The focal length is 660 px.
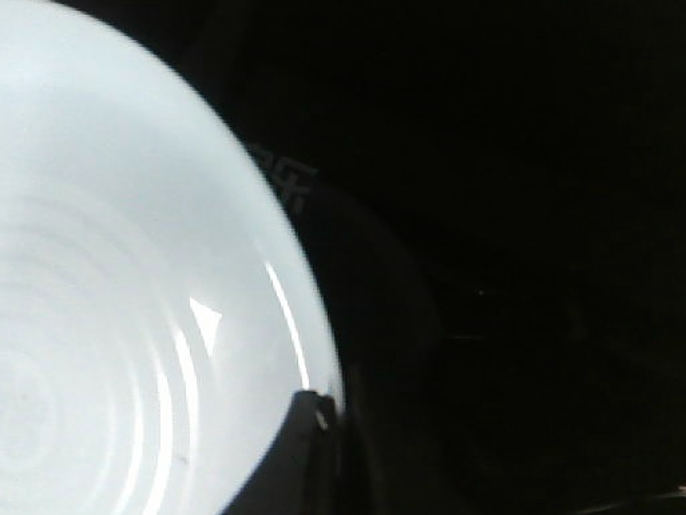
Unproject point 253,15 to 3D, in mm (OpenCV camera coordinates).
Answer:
(-28, -76, 208)

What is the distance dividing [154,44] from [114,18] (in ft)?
0.064

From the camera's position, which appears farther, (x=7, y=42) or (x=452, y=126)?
(x=452, y=126)

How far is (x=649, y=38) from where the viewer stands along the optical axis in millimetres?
182

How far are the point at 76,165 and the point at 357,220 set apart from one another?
0.286 feet

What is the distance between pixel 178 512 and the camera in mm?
129

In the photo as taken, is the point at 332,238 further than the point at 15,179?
Yes

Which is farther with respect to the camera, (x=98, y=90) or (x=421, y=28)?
(x=421, y=28)

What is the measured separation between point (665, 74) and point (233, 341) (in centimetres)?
13.7

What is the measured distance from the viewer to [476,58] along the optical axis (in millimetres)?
191

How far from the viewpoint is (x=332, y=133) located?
0.198m

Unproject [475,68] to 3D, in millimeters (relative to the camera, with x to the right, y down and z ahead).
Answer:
(38, -54, 191)

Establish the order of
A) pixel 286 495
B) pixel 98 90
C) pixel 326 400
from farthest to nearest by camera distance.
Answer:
pixel 98 90, pixel 326 400, pixel 286 495

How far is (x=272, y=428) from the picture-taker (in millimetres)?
124

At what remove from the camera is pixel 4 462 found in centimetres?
13.3

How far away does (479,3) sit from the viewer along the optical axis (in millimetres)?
192

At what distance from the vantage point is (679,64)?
0.180 m

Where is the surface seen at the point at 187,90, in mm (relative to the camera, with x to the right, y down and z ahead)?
(-28, -30, 119)

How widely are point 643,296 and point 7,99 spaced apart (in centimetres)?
15.8

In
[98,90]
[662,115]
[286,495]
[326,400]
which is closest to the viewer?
[286,495]

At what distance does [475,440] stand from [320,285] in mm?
62

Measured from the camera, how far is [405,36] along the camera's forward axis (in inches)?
7.71

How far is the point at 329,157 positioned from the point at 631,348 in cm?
9.9
